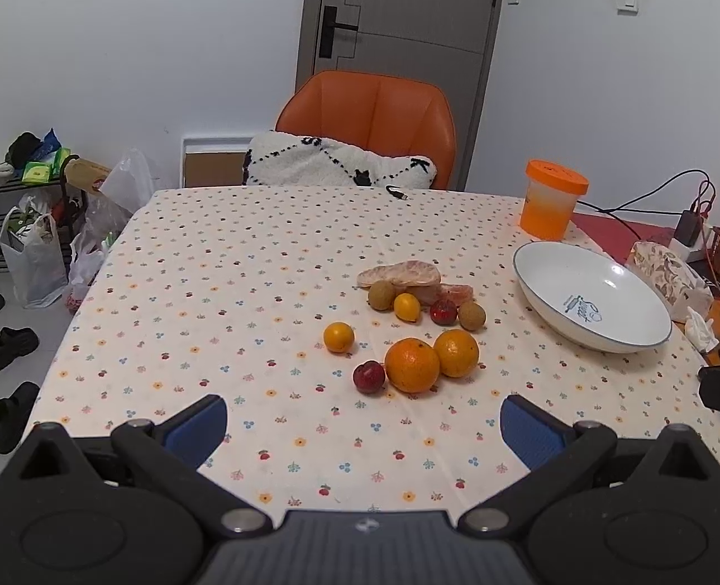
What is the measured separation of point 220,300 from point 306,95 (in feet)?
2.759

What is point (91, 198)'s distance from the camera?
1.499 m

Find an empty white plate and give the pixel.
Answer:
(644, 338)

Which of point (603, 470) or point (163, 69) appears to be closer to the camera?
point (603, 470)

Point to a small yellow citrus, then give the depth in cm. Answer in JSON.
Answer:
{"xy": [339, 337], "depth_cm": 33.5}

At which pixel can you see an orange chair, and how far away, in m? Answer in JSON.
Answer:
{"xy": [370, 123], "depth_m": 1.075}

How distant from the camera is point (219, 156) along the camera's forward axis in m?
1.628

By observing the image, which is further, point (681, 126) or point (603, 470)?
point (681, 126)

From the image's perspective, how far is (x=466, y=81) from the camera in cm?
175.6

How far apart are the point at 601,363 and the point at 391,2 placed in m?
1.736

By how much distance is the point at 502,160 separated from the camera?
1710mm

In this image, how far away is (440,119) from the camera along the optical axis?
995 mm

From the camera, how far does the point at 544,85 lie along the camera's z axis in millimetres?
1359

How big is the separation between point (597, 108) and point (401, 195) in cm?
97.0

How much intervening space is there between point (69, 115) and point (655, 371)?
83.93 inches

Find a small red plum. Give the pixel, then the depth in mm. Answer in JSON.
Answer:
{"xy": [368, 377], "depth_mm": 301}

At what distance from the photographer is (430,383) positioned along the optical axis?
30.6 centimetres

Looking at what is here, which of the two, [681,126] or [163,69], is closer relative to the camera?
[681,126]

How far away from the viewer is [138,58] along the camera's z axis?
4.518 ft

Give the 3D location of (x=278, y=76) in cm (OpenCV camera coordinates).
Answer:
(-35.2, -92.6, 159.4)

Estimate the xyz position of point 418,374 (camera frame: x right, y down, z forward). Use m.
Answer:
(0.043, 0.060, 0.302)
